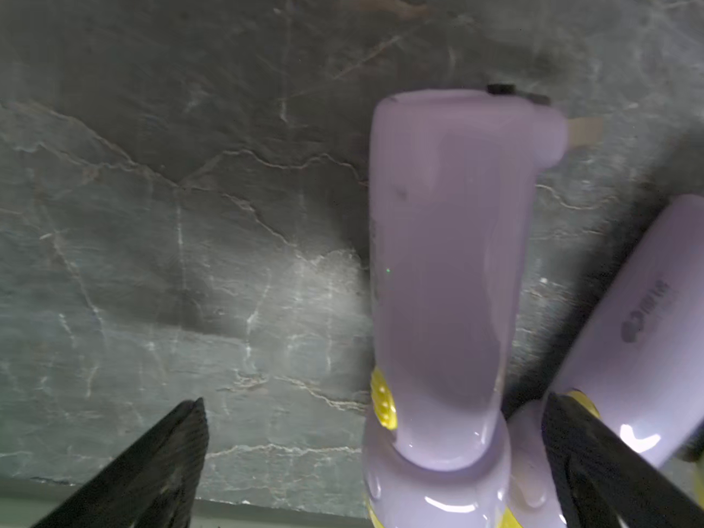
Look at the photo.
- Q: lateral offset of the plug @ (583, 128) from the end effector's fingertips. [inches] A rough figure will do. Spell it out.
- right: two inches
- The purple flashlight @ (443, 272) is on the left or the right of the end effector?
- right
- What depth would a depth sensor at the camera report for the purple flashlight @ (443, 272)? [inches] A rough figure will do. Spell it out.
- three inches
